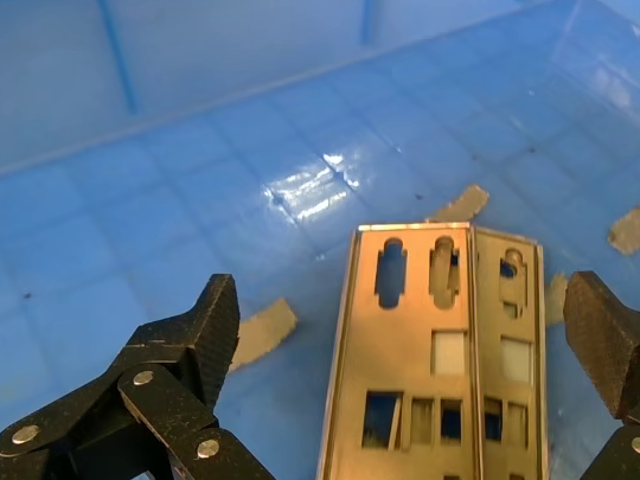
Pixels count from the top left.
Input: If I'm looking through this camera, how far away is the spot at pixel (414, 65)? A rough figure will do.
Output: Roughly 30cm.
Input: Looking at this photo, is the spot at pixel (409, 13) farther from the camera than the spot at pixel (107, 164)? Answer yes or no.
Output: Yes
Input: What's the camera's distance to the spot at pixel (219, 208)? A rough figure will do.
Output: The depth is 24cm.
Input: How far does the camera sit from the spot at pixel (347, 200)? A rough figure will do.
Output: The depth is 24cm.
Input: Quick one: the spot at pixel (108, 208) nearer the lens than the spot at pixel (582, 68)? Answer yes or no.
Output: Yes
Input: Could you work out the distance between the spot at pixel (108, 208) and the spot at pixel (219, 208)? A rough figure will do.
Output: Looks like 5cm.
